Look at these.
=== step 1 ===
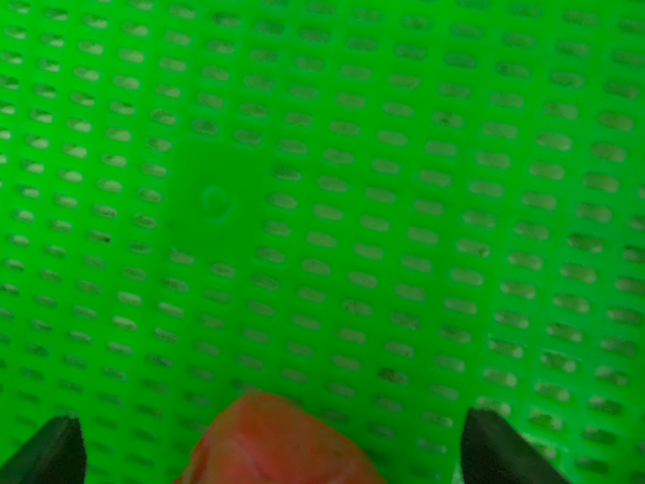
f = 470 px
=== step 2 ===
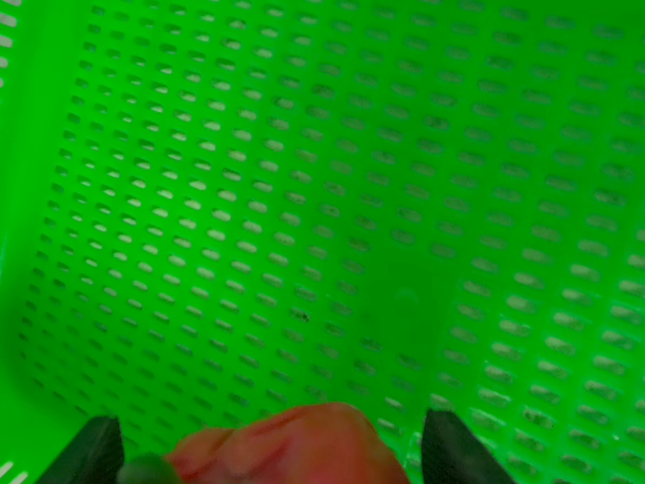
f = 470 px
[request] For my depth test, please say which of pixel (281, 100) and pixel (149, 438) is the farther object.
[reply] Pixel (149, 438) is more distant.
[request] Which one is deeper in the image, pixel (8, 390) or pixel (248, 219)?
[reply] Farther: pixel (8, 390)
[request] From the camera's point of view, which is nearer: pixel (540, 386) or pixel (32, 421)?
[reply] The closer one is pixel (540, 386).
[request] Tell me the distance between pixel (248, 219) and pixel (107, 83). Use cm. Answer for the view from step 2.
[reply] Just about 7.4 cm.
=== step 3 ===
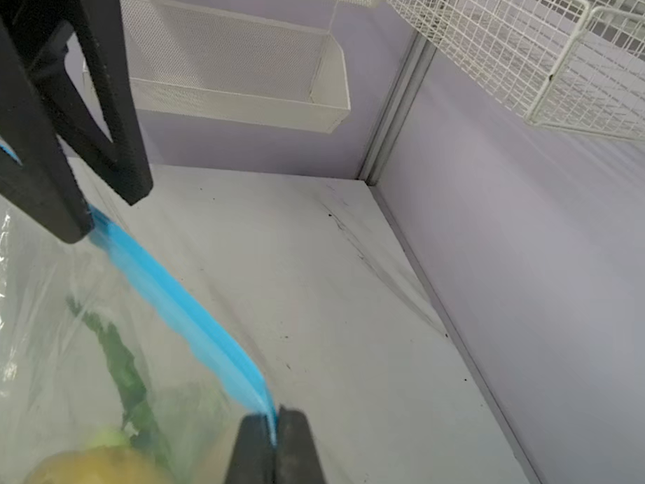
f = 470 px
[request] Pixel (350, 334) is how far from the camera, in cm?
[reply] Depth: 59.0 cm.
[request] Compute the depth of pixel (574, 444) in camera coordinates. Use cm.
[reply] 53.0 cm.
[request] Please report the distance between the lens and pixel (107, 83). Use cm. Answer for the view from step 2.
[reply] It's 16.5 cm away.
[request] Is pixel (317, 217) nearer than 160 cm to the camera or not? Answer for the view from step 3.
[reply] yes
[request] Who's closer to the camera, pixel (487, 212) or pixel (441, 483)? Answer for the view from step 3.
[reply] Should be pixel (441, 483).
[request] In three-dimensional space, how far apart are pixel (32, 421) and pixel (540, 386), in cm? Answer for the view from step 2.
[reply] I'd say 18.0 cm.
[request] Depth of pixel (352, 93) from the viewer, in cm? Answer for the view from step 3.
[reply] 76.7 cm or so.
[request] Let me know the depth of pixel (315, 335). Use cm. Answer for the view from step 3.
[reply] I'd say 57.2 cm.
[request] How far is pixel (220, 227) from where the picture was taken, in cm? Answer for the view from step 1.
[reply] Estimated at 12.4 cm.
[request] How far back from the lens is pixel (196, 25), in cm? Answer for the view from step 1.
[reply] Pixel (196, 25) sits about 11.6 cm away.
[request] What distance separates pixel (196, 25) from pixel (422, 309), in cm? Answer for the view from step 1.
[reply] That's roughly 9.0 cm.
